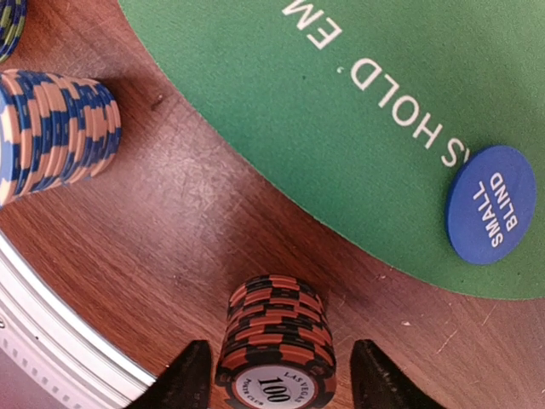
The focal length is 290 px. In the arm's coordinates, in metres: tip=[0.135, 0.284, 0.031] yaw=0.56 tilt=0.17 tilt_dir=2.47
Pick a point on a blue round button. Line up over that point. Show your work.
Blue round button: pixel (492, 196)
Where the gripper would land: (281, 357)
Gap right in the image ≈ 0.081 m
Gap up in the image ≈ 0.054 m
Image right, in the arm's axes = (cos(yaw), sin(yaw)) = (cos(0.56), sin(0.56)) = (0.847, 0.531)
Image up, in the arm's axes = (-sin(yaw), cos(yaw)) = (-0.531, 0.847)
Move = gap right * image right + gap up * image up = 0.081 * (0.847, 0.531) + 0.054 * (-0.531, 0.847) = (0.040, 0.089) m
Target = tip + move = (0.135, 0.284) + (0.040, 0.089) = (0.175, 0.373) m
Length of the move = sqrt(0.040^2 + 0.089^2) = 0.098 m
Already lined up (within 0.02 m)? 0.098 >= 0.02, so no
